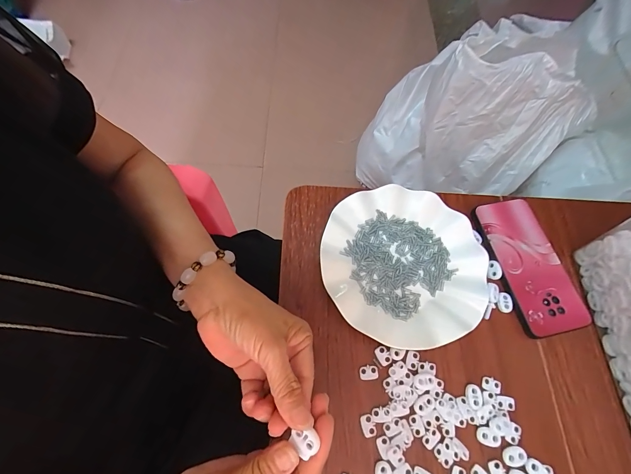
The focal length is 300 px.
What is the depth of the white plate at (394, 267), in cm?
34.7
